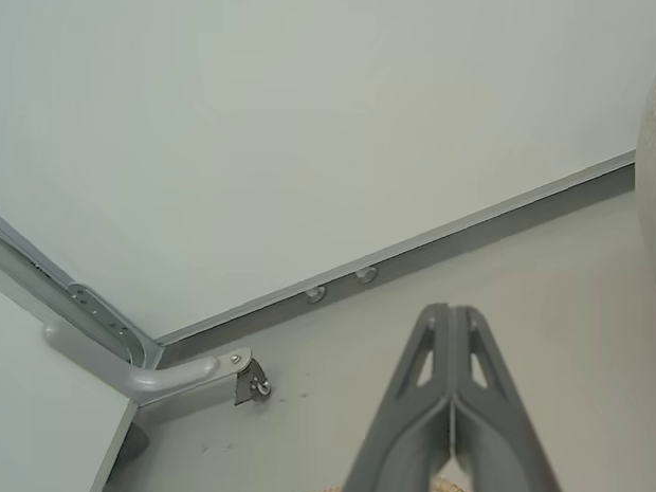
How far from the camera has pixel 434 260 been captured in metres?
0.850

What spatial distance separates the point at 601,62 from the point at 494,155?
0.175 m

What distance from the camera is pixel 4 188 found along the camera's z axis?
815 mm

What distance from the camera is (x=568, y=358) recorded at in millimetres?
573

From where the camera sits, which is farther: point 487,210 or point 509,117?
point 487,210

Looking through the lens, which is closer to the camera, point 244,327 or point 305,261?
point 305,261

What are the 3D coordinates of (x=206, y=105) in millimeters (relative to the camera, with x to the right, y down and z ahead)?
(-147, -175, 704)

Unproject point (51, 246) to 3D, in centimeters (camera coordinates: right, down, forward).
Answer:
(-41.0, 0.3, 87.3)

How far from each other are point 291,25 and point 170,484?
0.662 metres

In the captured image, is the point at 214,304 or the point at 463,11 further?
the point at 214,304

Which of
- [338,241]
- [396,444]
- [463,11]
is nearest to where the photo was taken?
[396,444]

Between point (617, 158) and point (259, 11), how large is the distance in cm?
49.8

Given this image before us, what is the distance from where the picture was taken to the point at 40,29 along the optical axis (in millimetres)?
669

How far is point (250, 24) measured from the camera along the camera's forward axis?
2.091ft

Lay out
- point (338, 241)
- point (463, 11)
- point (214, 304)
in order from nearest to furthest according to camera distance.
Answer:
point (463, 11) → point (338, 241) → point (214, 304)

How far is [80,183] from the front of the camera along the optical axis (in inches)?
31.38

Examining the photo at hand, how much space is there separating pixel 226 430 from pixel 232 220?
321 millimetres

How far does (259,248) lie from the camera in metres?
0.836

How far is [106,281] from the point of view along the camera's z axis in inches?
35.72

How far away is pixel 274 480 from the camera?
696mm

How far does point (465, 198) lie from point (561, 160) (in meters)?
0.145

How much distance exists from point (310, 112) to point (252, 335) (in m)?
0.453

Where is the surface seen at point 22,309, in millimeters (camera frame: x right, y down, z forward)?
(-405, 88, 780)
